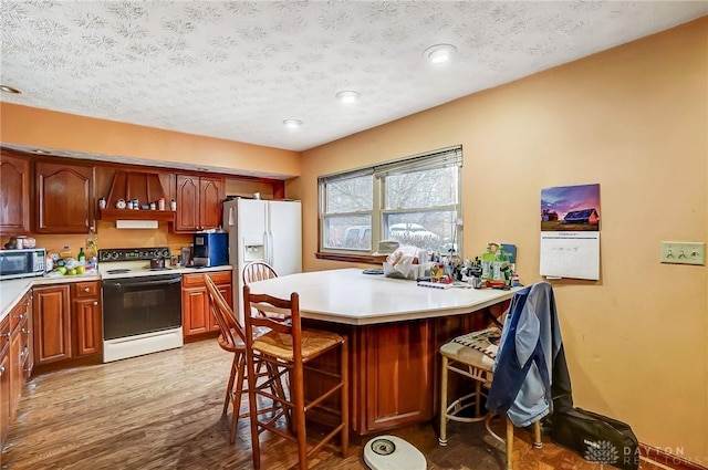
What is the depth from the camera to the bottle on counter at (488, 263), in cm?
251.7
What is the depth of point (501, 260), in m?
2.47
